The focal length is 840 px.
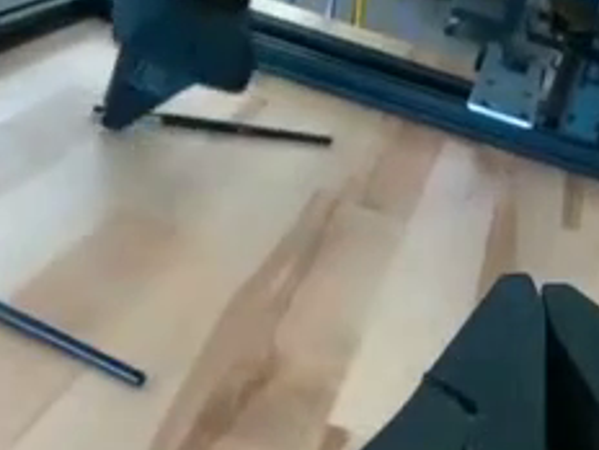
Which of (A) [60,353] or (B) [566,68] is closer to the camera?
(A) [60,353]

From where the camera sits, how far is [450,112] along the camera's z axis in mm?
586

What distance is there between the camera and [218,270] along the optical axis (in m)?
0.390

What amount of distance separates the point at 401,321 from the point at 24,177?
191mm

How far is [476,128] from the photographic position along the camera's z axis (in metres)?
0.583

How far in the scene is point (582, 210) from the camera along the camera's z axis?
1.708 ft

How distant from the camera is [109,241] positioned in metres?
0.395

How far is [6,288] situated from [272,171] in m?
0.170

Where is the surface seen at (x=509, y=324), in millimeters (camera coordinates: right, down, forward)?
(23, 11, 88)

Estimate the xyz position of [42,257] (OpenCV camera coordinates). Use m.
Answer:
(-0.103, 0.012, 0.377)

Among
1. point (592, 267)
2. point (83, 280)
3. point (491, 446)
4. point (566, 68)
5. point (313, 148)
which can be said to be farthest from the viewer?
point (566, 68)

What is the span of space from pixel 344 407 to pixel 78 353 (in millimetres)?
98

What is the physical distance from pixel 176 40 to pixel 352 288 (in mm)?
138

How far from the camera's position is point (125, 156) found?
1.522 ft

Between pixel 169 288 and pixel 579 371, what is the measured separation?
12.00 inches

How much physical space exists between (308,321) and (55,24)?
330 mm

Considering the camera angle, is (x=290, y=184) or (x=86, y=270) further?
(x=290, y=184)

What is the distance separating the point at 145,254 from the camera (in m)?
0.389

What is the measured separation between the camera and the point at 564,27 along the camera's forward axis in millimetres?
564

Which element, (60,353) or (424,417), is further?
(60,353)

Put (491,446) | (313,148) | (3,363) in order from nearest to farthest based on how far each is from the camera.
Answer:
(491,446) < (3,363) < (313,148)

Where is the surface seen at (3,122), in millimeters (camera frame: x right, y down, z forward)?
(-149, -54, 470)

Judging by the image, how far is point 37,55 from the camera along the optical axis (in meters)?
0.553
